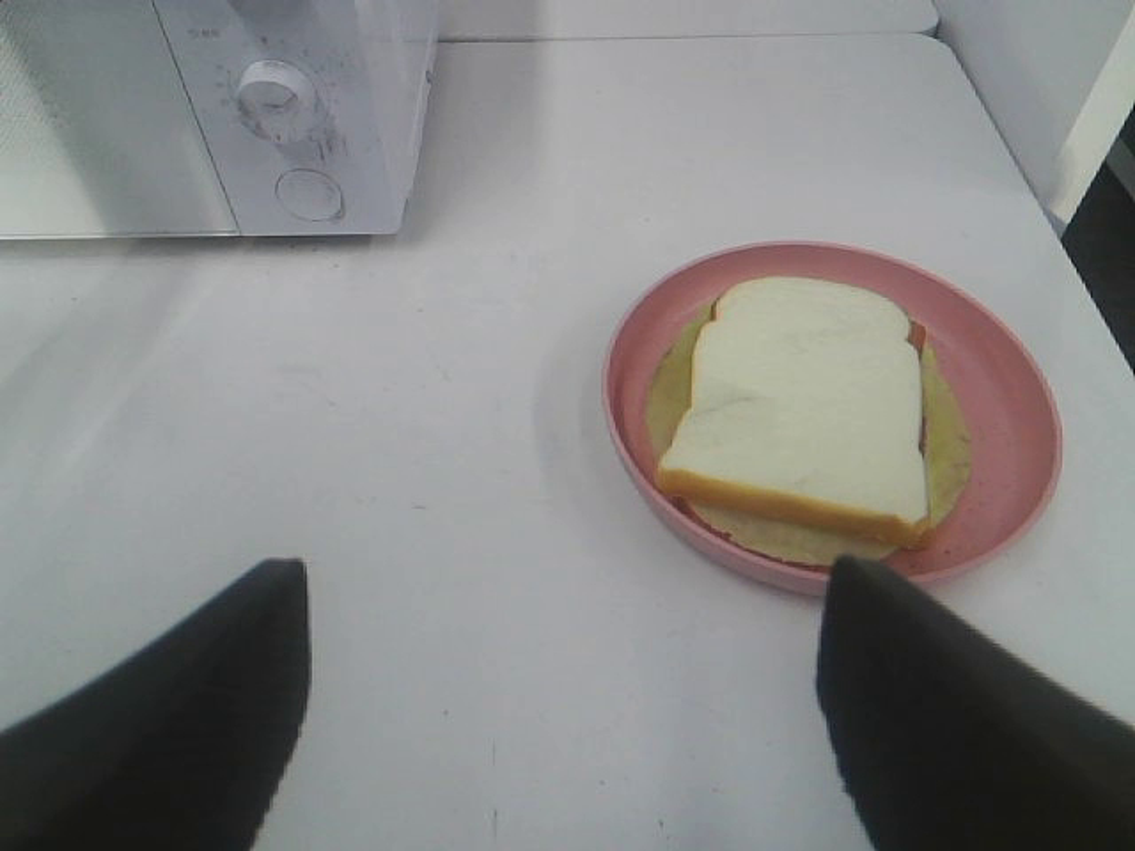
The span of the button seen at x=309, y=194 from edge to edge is 35 mm.
